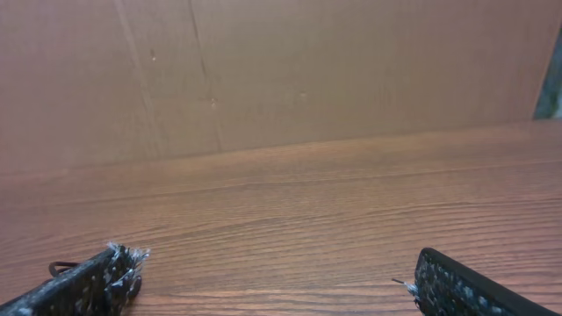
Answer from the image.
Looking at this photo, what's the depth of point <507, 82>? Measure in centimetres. 56.3 centimetres
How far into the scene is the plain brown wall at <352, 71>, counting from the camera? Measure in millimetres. 569 millimetres
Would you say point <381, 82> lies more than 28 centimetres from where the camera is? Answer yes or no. yes
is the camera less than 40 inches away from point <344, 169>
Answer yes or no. yes
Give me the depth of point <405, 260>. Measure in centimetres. 31.1 centimetres
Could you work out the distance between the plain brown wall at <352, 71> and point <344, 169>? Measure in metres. 0.206 metres
